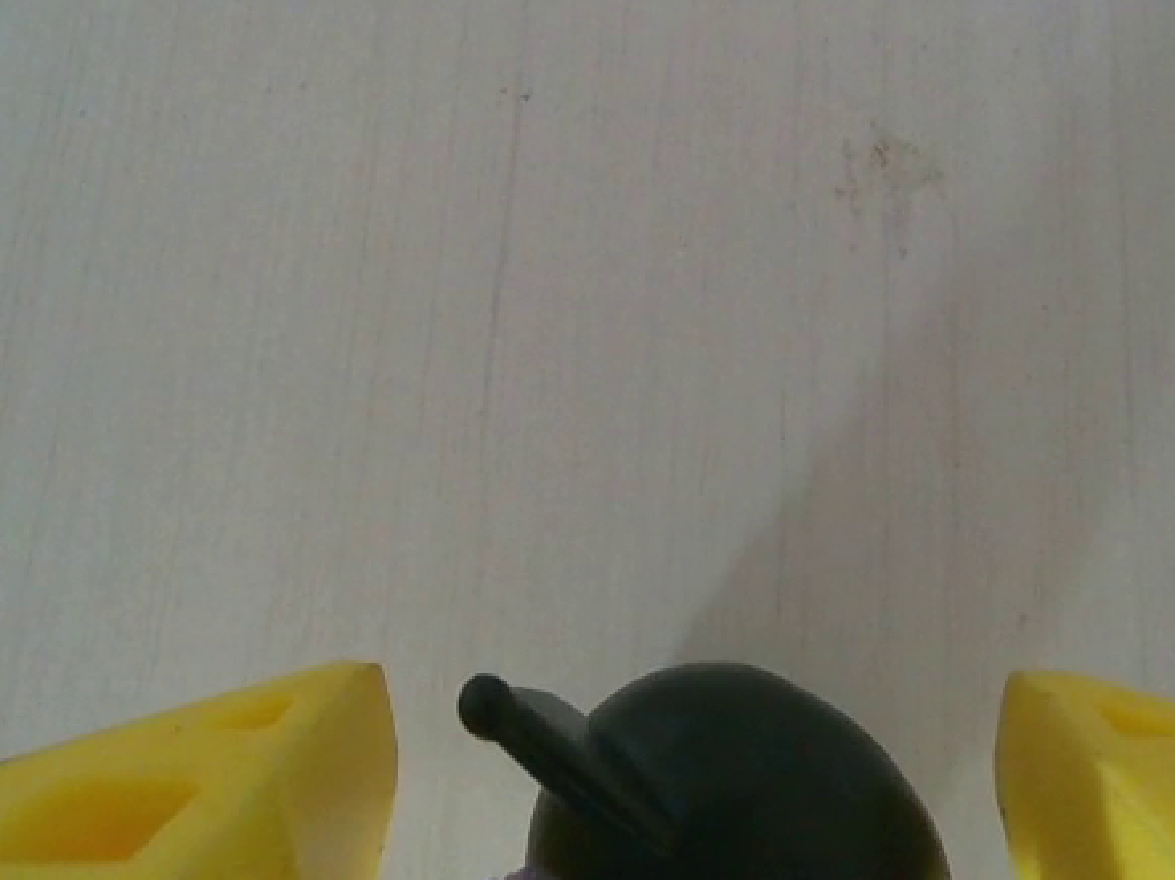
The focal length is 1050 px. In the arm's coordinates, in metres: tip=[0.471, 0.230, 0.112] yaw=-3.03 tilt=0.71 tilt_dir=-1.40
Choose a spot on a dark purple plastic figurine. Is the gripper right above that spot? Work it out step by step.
Dark purple plastic figurine: pixel (728, 812)
Where the gripper would land: (695, 721)
Offset right in the image ~ 0.004 m
Offset up in the image ~ -0.004 m
Image right, in the arm's axes = (cos(yaw), sin(yaw)) = (cos(-3.03), sin(-3.03)) = (-0.994, -0.111)
Image up, in the arm's axes = (-sin(yaw), cos(yaw)) = (0.111, -0.994)
Move = offset right * image right + offset up * image up = 0.004 * (-0.994, -0.111) + (-0.004) * (0.111, -0.994) = (-0.004, 0.004) m
Target = tip + move = (0.471, 0.230) + (-0.004, 0.004) = (0.467, 0.234) m
Length of the move = sqrt((-0.004)**2 + 0.004**2) = 0.006 m
Lined up (within 0.02 m)? 0.006 < 0.02, so yes
